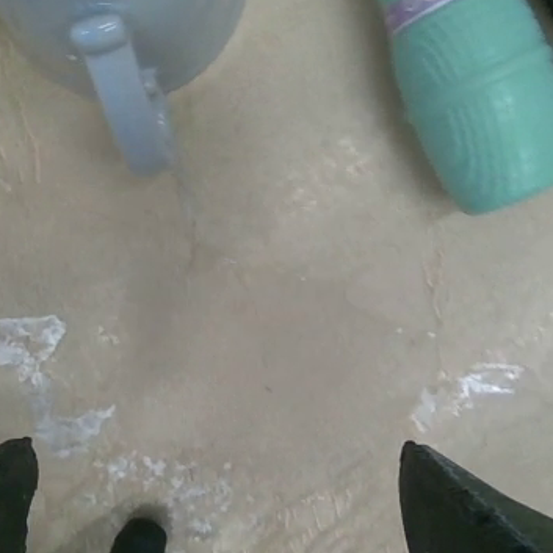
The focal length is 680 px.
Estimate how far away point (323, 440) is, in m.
0.259
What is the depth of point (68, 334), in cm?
24.8
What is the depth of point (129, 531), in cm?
25.4
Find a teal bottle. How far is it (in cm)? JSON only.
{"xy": [470, 54], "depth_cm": 18.9}
